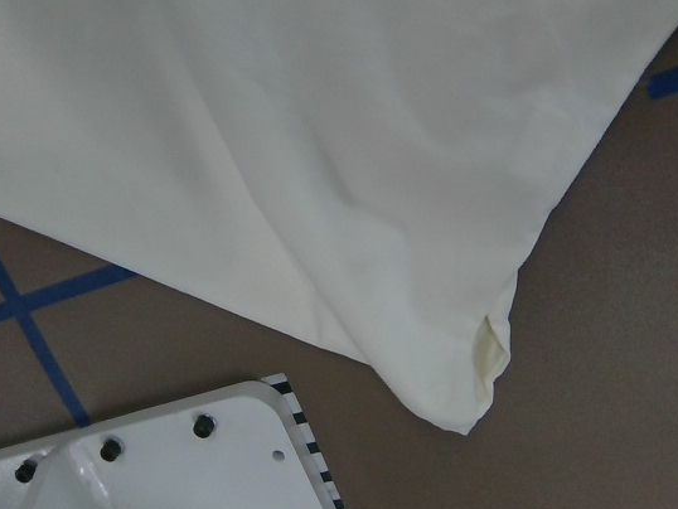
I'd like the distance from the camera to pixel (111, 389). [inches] 13.1 inches
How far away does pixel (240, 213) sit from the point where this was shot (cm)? 27.6 centimetres
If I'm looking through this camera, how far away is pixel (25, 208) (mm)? 292 millimetres
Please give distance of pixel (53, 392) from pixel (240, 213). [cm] 16.5 centimetres
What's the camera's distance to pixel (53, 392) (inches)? 13.4 inches
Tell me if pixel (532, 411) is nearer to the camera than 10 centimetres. no
